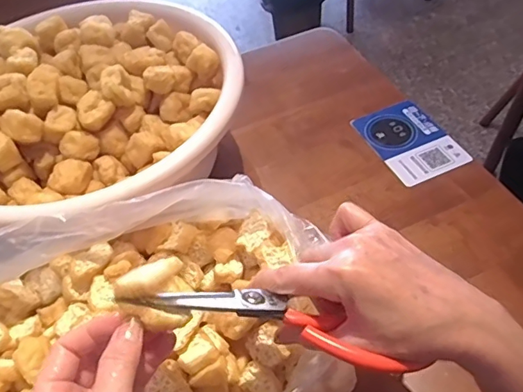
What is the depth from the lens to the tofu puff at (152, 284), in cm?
30.1
